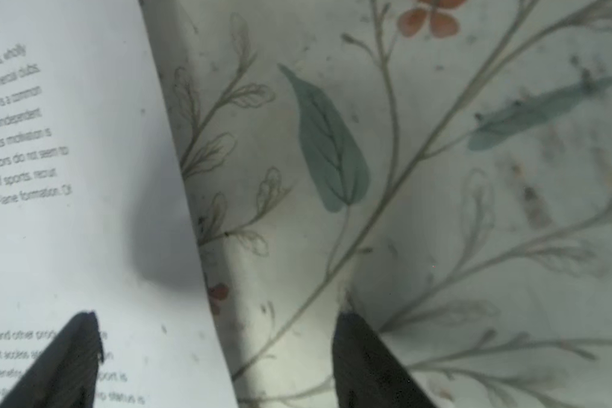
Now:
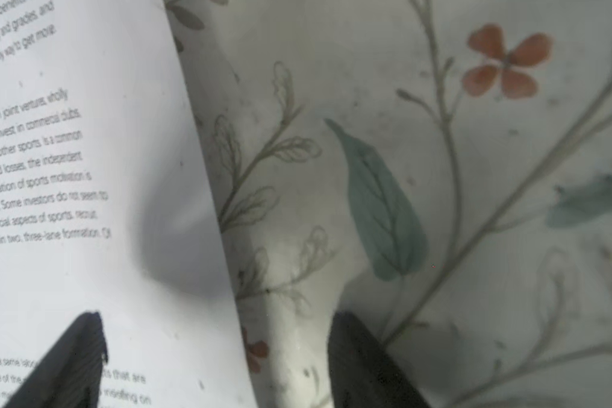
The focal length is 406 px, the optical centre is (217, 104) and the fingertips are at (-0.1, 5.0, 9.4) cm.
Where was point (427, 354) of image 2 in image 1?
[371, 277]
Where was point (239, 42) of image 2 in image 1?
out of view
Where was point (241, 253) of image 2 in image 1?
[201, 200]
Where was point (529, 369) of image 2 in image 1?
[455, 279]
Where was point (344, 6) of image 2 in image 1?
out of view
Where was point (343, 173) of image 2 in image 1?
[295, 115]
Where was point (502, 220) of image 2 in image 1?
[432, 148]
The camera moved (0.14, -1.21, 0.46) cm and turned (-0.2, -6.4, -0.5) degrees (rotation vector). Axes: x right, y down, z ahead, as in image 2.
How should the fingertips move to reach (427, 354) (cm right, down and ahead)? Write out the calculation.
In image 1: (371, 277)
Lens distortion: small
With the camera's turn undone = (371, 277) rotated by (0.2, 6.4, 0.5) degrees = (423, 286)
Parallax in y = 286 - 354 = -68 px
Pixels from centre = 286 - 104 = 182 px
Depth = (focal length × move down - pixels from centre × move ahead) / parallax = (406 × (-1.21) - 182 × 0.46) / (-68) = (-491.26 - 83.72) / (-68) = -574.98 / (-68) = 8.5 cm
Right of the camera ≈ 4.4 cm
Down from the camera ≈ 4.9 cm
Offset = (right, down, depth) - fingertips = (4.4, 4.9, 8.5) - (-0.1, 5.0, 9.4) = (4.5, -0.1, -0.9) cm
Between the fingers? maybe
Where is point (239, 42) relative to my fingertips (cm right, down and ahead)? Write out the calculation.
In image 1: out of view, so can't triangulate
Depth by eye ≈ 9.7 cm
Right of the camera = (x - centre x) × depth / focal length = (239 - 217) × 9.7 / 406 = 0.5 cm
Down from the camera = (y - centre y) × depth / focal length = (42 - 104) × 9.7 / 406 = -1.5 cm
Offset = (right, down, depth) - fingertips = (0.5, -1.5, 9.7) - (-0.1, 5.0, 9.4) = (0.6, -6.5, 0.3) cm
Between the fingers? no
